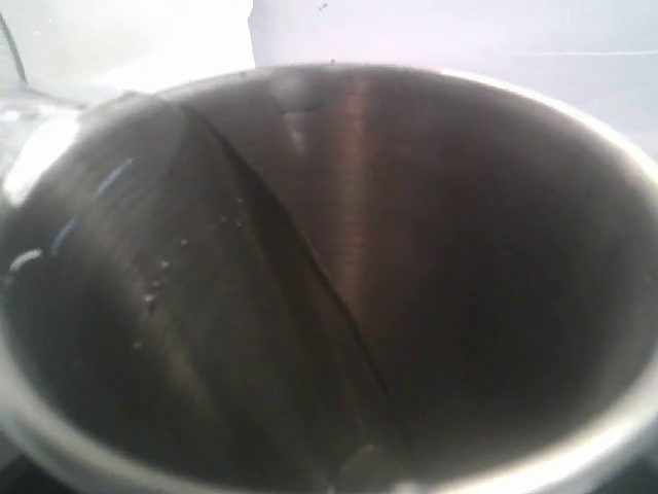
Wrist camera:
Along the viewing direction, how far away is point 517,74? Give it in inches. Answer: Roughly 23.2 in.
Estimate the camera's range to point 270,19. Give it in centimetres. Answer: Its depth is about 70.2 cm.
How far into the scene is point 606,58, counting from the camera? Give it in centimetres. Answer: The depth is 56.3 cm.
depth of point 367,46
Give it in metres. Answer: 0.652 m.
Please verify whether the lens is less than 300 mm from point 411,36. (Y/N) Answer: N
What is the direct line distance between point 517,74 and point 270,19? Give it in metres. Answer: About 0.337 m, straight-line.
